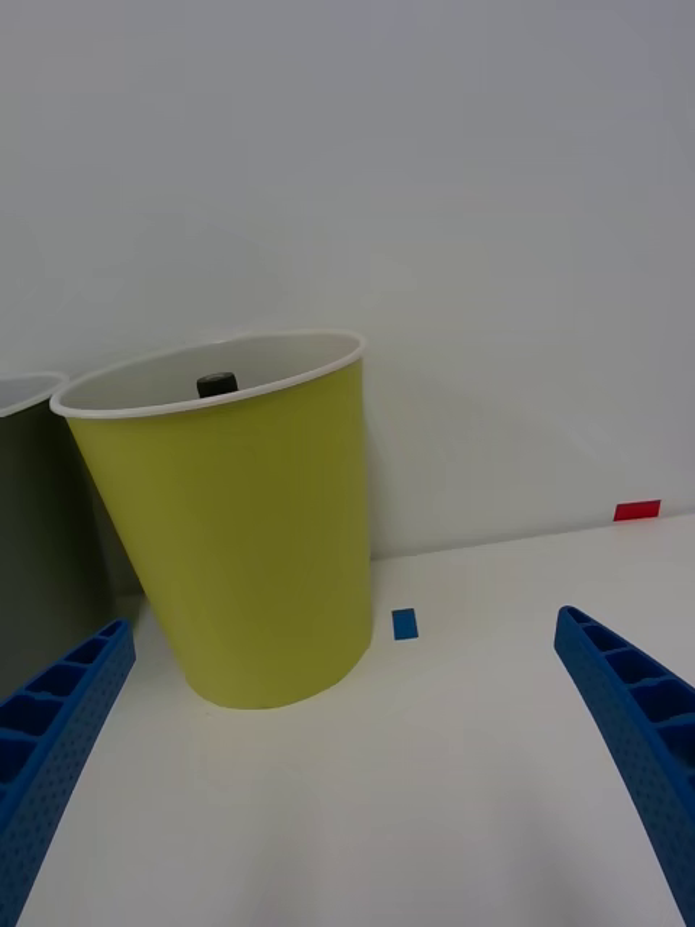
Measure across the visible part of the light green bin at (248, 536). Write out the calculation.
True size ≈ 28.3 cm
Opposite edges: (201, 347), (272, 708)
Size in the image = √((272 - 201)² + (708 - 347)²) = 368 px
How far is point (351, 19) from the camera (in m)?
0.382
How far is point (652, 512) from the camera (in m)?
0.556
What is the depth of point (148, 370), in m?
0.448
